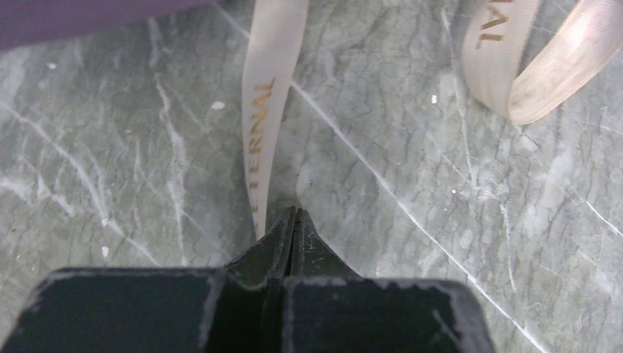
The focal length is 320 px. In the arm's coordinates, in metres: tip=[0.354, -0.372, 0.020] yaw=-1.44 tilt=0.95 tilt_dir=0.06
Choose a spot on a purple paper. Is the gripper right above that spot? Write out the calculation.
Purple paper: at (37, 21)
Where the gripper would land: (297, 215)
Error right in the picture ~ -0.117 m
Error up in the picture ~ 0.086 m
Picture right, in the arm's axes = (cos(yaw), sin(yaw)) = (cos(-1.44), sin(-1.44)) = (0.130, -0.991)
Picture up, in the arm's axes = (-sin(yaw), cos(yaw)) = (0.991, 0.130)
Move = error right * picture right + error up * picture up = -0.117 * (0.130, -0.991) + 0.086 * (0.991, 0.130) = (0.070, 0.127) m
Goal = tip + move = (0.354, -0.372) + (0.070, 0.127) = (0.424, -0.245) m
Distance to move = sqrt(0.070**2 + 0.127**2) = 0.145 m
Lined up (within 0.02 m)? 0.145 >= 0.02, so no
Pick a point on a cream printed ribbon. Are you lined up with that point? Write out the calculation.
Cream printed ribbon: at (522, 97)
Where the gripper would land: (297, 215)
Error right in the picture ~ 0.114 m
Error up in the picture ~ 0.061 m
Picture right, in the arm's axes = (cos(yaw), sin(yaw)) = (cos(-1.44), sin(-1.44)) = (0.130, -0.991)
Picture up, in the arm's axes = (-sin(yaw), cos(yaw)) = (0.991, 0.130)
Move = error right * picture right + error up * picture up = 0.114 * (0.130, -0.991) + 0.061 * (0.991, 0.130) = (0.075, -0.105) m
Goal = tip + move = (0.354, -0.372) + (0.075, -0.105) = (0.429, -0.477) m
Distance to move = sqrt(0.075**2 + (-0.105)**2) = 0.129 m
Lined up (within 0.02 m)? 0.129 >= 0.02, so no
